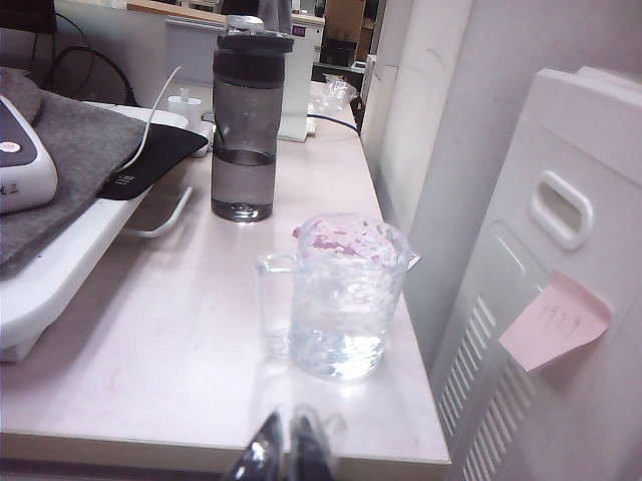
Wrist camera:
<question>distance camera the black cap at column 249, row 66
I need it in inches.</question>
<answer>Somewhere near 17.1 in.</answer>
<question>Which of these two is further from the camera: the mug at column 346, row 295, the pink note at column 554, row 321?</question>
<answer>The pink note.</answer>
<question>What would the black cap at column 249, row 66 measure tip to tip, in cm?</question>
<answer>Estimated 6.6 cm.</answer>
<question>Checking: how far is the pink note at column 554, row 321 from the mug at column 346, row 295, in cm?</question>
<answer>It's about 17.2 cm.</answer>
